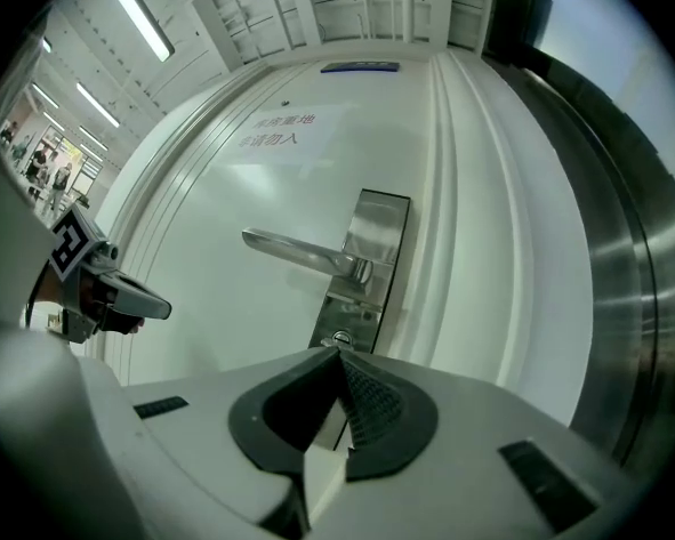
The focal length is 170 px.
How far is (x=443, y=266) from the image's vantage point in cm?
15.2

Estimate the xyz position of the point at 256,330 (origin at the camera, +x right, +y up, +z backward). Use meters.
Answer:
(-0.104, -0.077, -0.205)

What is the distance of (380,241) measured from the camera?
201 millimetres

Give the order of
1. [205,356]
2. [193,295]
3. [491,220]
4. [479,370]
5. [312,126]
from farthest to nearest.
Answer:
1. [312,126]
2. [193,295]
3. [205,356]
4. [491,220]
5. [479,370]

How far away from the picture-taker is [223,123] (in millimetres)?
429

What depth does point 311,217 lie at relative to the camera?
23.5cm

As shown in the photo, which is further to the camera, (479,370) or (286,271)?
(286,271)

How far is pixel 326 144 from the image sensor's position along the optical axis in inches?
10.97

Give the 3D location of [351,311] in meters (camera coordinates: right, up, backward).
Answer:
(0.014, -0.044, -0.180)

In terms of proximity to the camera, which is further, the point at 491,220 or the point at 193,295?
the point at 193,295

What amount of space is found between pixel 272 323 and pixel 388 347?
0.456 feet

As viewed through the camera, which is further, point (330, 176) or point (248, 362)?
point (330, 176)

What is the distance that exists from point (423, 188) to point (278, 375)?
26.4 centimetres

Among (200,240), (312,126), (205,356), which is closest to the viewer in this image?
(205,356)

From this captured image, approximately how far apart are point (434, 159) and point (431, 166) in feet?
0.037

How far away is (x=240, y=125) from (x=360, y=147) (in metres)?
0.422

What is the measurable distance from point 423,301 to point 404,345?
0.044 metres

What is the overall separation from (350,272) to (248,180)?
0.293 meters

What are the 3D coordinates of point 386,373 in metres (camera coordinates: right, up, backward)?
(0.023, -0.050, -0.074)

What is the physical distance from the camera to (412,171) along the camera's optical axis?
227 mm

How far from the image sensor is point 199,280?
24.6 centimetres

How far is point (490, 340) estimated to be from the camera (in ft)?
0.361

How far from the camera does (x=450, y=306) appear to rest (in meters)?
0.137
